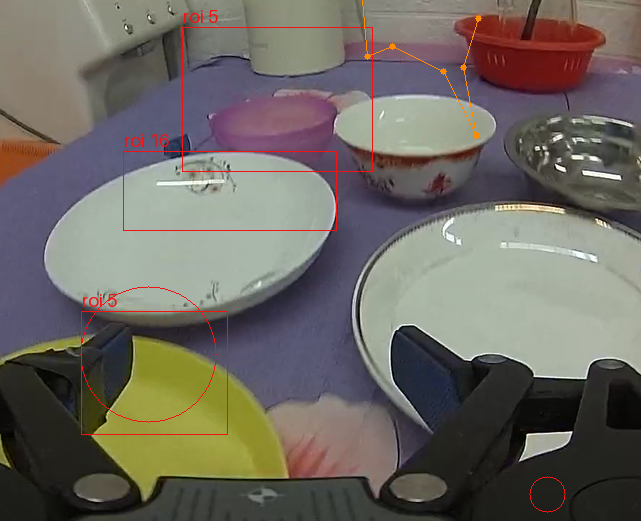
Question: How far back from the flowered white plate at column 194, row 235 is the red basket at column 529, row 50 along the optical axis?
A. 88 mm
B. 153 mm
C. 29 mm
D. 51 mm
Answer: B

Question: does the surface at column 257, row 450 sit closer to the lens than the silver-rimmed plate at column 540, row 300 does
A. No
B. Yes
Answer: B

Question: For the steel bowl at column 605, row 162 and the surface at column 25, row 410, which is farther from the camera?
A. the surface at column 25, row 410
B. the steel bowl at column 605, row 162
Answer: B

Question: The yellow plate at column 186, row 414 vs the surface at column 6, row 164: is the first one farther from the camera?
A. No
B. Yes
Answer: A

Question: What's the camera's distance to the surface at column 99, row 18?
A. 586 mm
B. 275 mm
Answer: A

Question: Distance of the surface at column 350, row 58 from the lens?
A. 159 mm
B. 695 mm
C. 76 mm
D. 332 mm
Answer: B

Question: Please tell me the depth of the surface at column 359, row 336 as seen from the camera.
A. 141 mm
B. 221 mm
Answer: B

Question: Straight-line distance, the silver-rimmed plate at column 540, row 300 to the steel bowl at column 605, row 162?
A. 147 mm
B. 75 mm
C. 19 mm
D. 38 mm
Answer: A

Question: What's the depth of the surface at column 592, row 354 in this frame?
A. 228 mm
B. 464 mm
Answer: A

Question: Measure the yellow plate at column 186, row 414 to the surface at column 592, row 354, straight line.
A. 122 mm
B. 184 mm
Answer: B

